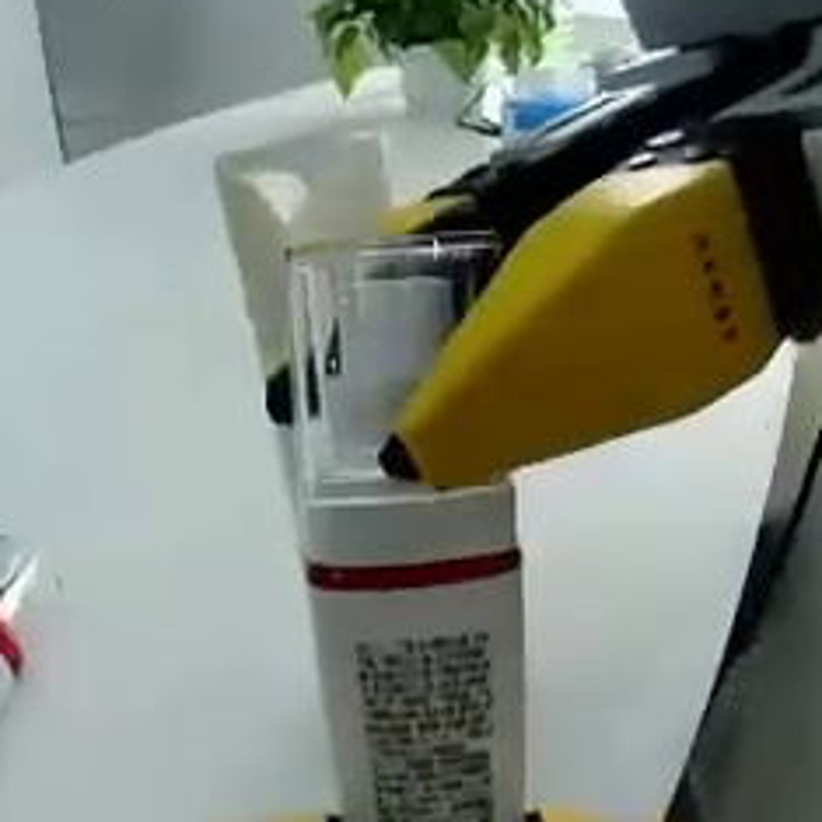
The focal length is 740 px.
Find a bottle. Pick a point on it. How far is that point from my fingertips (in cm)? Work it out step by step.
Where the fingertips would meet: at (398, 759), depth ≈ 12.4 cm
Bottle: at (414, 568), depth ≈ 8.9 cm
Forward = object depth − fingertip depth = 8.9 − 12.4 = -3.5 cm
Right of the fingertips ≈ 0.3 cm
Down from the fingertips ≈ -3.9 cm
Total distance = √(forward² + right² + down²) = √((-3.5)² + 0.3² + (-3.9)²) = 5.2 cm
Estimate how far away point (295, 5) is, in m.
2.313
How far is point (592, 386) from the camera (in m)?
0.079
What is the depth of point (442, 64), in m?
1.006
